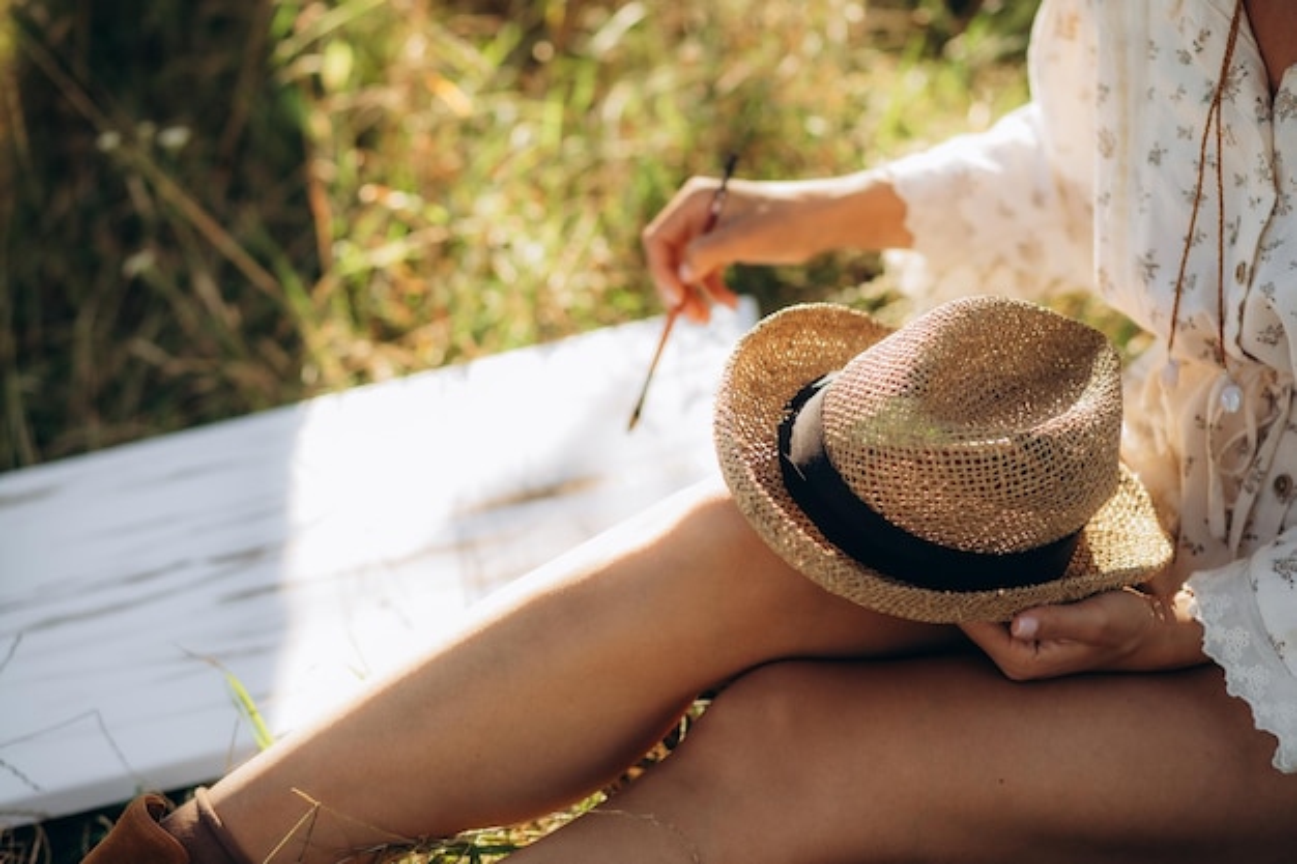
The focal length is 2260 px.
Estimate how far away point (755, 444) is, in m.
1.350
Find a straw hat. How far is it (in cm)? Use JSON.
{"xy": [939, 458], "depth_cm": 126.4}
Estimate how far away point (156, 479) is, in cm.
193.3
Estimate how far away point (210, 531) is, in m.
1.851
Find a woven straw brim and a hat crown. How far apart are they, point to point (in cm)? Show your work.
Woven straw brim: pixel (819, 560), depth ≈ 127.7 cm
Hat crown: pixel (981, 425), depth ≈ 129.3 cm
Gap in the image plane ≈ 12.0 cm
Depth gap = 129.3 - 127.7 = 1.6 cm
Straight-line distance = √(gap in the image plane² + depth gap²) = √(12.0² + 1.6²) = 12.1 cm
